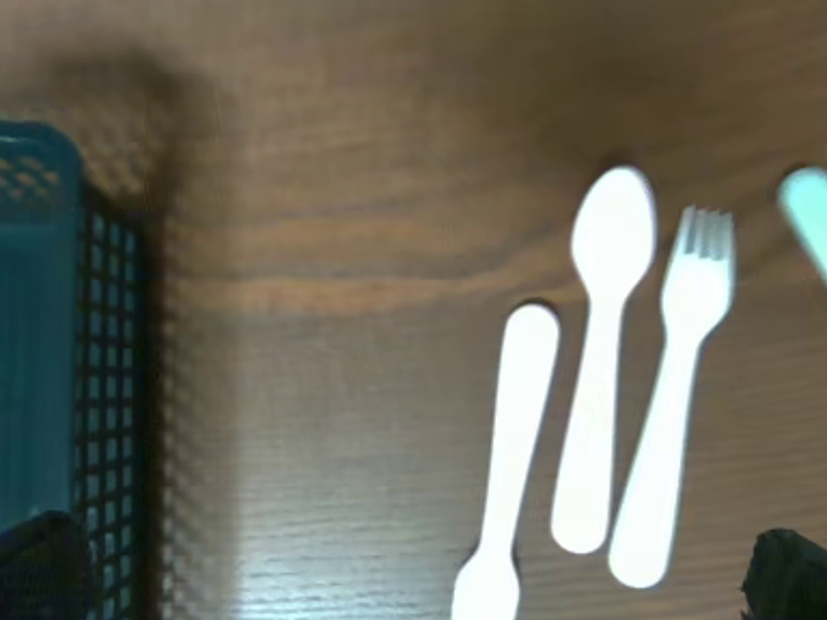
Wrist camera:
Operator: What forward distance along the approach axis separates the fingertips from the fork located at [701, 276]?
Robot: 20.4 centimetres
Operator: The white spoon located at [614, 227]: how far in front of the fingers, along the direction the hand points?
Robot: 21.7 centimetres
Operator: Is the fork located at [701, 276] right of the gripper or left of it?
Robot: right
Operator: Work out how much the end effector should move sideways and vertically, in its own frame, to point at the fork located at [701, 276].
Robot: 12.0 centimetres to the right; 3.4 centimetres down
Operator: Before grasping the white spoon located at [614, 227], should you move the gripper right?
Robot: yes
